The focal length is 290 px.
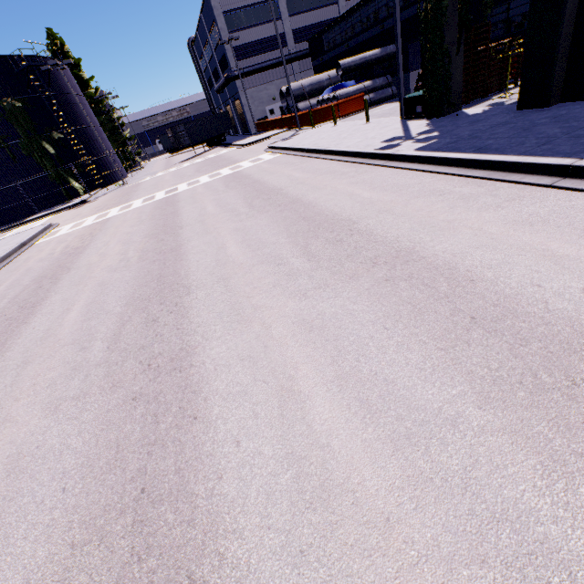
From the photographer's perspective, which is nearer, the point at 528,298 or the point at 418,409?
the point at 418,409

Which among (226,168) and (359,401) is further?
(226,168)

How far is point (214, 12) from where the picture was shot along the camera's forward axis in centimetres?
3384

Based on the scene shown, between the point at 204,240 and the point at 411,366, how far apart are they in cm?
669

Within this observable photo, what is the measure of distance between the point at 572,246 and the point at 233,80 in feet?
142

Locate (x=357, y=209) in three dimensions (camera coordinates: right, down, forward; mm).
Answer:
(1547, -1959, 6926)

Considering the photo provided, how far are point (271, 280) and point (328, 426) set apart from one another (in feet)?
9.87

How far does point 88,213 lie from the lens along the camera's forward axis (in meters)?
19.9

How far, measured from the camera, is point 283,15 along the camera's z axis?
119 feet

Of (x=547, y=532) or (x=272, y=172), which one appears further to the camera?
(x=272, y=172)

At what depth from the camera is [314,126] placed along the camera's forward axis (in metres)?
25.2

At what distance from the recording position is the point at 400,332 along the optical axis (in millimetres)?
3383

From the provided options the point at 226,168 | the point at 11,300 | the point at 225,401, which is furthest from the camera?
the point at 226,168

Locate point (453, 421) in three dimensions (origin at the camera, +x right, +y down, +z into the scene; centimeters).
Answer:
(134, 107, 242)

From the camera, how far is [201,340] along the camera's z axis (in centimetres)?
431

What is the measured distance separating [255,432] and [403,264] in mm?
3219

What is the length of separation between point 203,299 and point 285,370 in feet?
8.53

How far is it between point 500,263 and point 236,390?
3.78m

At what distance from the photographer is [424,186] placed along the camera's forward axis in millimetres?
6945

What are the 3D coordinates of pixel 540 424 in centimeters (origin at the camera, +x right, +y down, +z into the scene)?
(190, 101, 223)

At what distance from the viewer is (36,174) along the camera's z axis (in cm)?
2827

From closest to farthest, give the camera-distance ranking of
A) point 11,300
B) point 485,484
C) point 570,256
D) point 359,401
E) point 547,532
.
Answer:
1. point 547,532
2. point 485,484
3. point 359,401
4. point 570,256
5. point 11,300

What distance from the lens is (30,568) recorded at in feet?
7.82
